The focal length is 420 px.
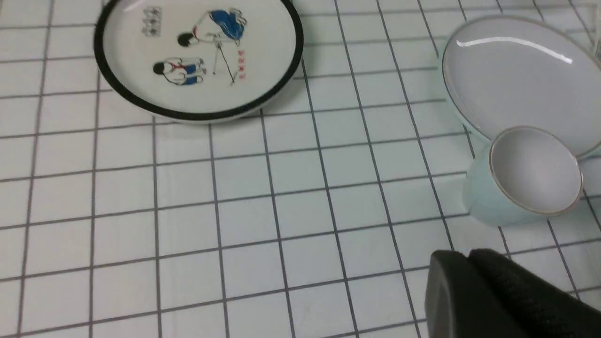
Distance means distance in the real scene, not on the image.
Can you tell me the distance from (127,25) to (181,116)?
12.2cm

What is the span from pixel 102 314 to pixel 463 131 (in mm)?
343

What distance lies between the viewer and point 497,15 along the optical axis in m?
0.45

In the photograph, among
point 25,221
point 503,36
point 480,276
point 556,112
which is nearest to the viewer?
point 480,276

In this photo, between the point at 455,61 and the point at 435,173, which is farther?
the point at 455,61

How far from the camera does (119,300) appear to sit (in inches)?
12.24

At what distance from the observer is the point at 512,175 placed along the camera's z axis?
352 millimetres

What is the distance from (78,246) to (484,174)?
12.25 inches

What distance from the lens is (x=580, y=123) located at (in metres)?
0.41

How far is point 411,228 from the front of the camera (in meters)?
0.36

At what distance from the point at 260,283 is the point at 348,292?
0.07m

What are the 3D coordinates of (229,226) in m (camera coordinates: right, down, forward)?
(-0.058, 0.042, 0.342)

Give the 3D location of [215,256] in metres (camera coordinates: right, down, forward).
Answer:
(-0.067, 0.064, 0.331)

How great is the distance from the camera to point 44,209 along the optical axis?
33.1 cm

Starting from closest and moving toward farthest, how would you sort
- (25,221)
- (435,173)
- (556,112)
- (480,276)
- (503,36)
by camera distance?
(480,276) → (25,221) → (435,173) → (556,112) → (503,36)

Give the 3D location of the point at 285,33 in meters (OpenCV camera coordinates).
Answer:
(-0.016, -0.136, 0.410)

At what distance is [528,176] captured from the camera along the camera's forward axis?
0.35 meters

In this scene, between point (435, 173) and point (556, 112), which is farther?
point (556, 112)

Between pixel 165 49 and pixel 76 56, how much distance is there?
0.08 metres

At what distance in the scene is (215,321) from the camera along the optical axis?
0.31m

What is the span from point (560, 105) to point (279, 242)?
1.024ft

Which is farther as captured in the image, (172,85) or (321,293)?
(172,85)

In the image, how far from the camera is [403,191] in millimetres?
372
